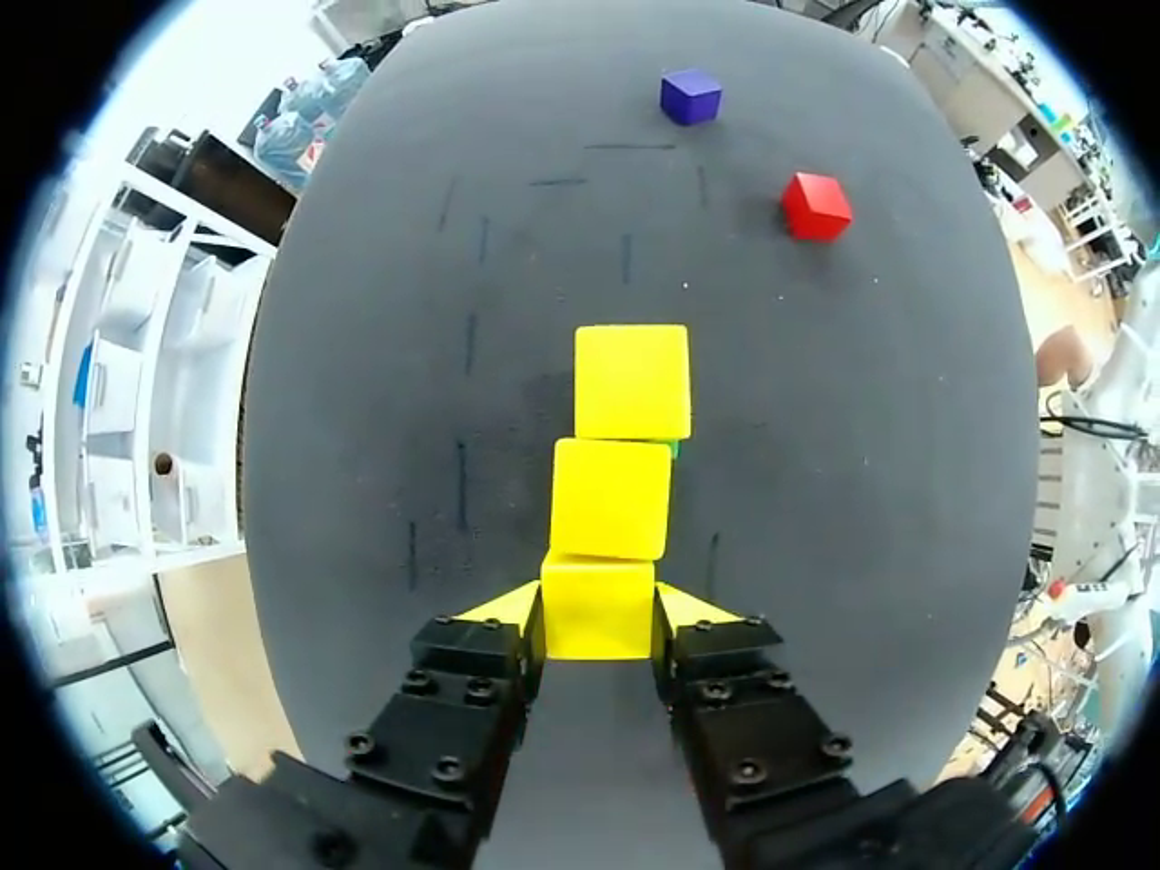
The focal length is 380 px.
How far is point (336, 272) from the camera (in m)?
0.206
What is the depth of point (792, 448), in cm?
17.9
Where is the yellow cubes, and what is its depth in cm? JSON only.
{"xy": [631, 381], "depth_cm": 9.8}
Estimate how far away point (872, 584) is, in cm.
17.1
